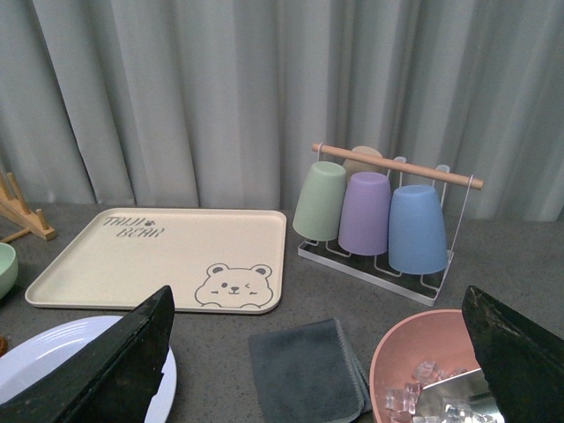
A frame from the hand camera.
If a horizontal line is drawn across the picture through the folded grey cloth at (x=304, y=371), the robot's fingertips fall above it.
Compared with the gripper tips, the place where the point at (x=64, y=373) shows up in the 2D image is lower.
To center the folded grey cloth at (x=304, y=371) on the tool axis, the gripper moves 17 mm right and 288 mm down.
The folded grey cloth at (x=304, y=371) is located 342 mm from the end effector's fingertips.
